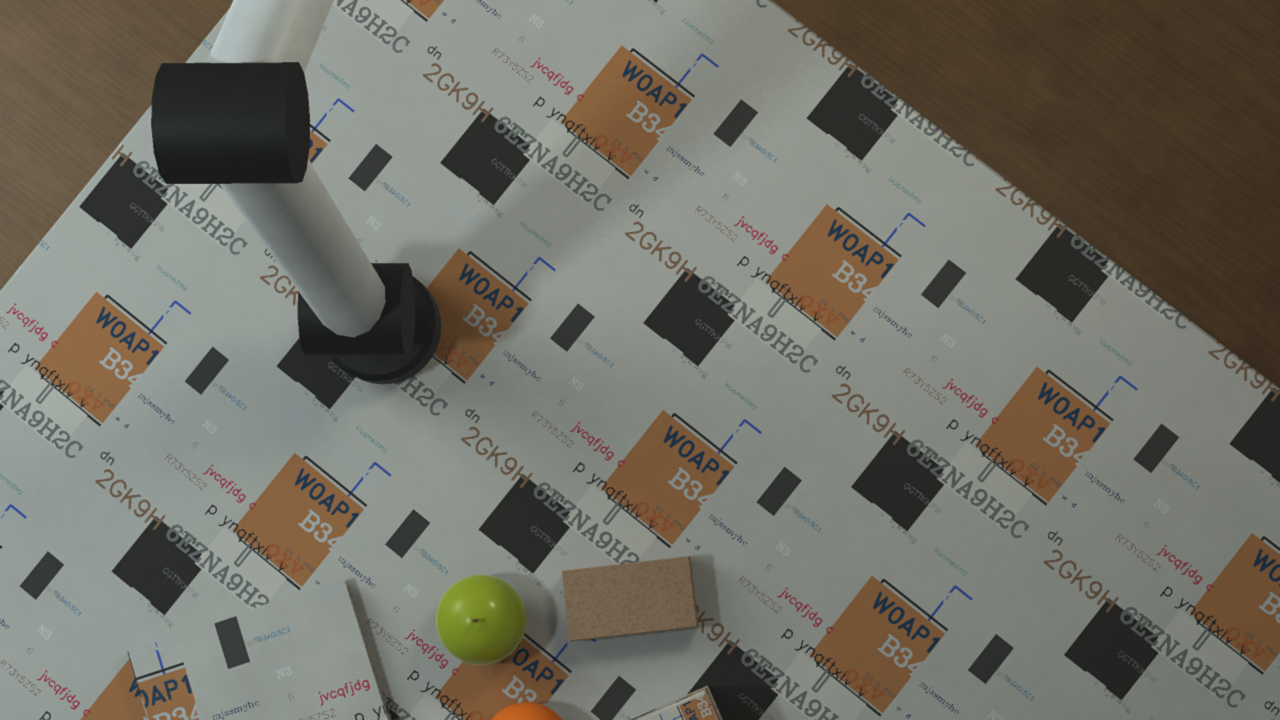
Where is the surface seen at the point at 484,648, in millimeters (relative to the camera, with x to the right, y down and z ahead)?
(-103, 191, 1522)

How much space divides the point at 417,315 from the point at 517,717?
278 mm

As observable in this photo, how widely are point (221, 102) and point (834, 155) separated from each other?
1.906 feet

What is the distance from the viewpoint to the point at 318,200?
1249mm

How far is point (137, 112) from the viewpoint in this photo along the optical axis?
2.272 meters

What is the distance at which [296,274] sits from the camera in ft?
4.365

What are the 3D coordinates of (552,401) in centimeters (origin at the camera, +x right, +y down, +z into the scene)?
(-6.0, 2.9, 158.5)

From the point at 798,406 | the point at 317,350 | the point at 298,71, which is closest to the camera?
the point at 298,71

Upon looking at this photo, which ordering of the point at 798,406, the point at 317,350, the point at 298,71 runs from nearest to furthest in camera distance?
1. the point at 298,71
2. the point at 317,350
3. the point at 798,406

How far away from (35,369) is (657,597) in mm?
464

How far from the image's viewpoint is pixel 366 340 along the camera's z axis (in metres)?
1.468

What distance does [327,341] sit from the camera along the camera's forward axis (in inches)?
57.89

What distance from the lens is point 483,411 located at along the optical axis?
158.7 cm

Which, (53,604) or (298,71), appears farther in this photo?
(53,604)

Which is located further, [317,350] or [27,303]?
[27,303]

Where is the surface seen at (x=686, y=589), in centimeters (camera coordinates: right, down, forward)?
(3.1, 15.4, 154.3)

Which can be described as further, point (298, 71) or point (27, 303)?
point (27, 303)

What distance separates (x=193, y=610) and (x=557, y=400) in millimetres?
289

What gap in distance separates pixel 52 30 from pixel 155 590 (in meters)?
0.884

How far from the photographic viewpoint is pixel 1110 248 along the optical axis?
220.4 cm

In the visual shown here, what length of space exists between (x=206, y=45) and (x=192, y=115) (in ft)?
1.717

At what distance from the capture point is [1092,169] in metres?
2.212

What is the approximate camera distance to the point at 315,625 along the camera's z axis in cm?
156.7
